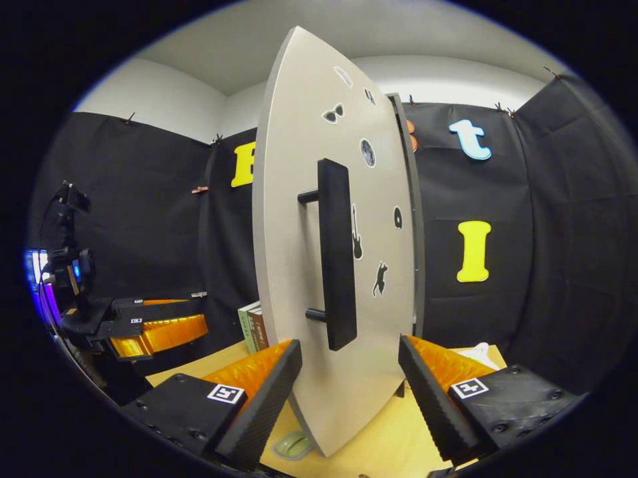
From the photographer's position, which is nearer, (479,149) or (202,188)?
(479,149)

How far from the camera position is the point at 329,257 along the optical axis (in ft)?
0.495

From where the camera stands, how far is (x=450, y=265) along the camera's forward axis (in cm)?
78.9

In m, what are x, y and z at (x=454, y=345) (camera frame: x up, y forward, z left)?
(-0.605, 0.777, -0.656)

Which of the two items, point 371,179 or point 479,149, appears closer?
point 371,179

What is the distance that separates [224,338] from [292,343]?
121.4 cm

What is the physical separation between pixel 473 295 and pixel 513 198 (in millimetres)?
555

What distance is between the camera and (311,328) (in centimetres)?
16.7

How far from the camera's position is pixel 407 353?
0.115 m

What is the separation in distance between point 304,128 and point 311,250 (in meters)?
0.127

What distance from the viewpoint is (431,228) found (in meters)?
0.813

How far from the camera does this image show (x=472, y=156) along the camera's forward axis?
0.723 metres

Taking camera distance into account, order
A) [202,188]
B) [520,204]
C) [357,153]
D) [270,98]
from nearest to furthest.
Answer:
[270,98] < [357,153] < [520,204] < [202,188]

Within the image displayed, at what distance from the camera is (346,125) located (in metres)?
0.230

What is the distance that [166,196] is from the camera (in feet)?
3.106

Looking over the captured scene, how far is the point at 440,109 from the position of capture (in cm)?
75.4

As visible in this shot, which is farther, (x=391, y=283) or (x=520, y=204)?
(x=520, y=204)

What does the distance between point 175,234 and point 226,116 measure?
118.4 centimetres

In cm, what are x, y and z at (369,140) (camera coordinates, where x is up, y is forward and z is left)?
(16.4, 27.4, -7.0)

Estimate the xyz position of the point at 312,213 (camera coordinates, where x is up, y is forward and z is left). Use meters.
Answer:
(0.024, 0.178, 0.006)

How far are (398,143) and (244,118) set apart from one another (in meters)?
1.453

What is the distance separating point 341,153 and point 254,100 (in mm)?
1664

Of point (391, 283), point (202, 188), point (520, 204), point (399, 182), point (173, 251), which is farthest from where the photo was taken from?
point (202, 188)
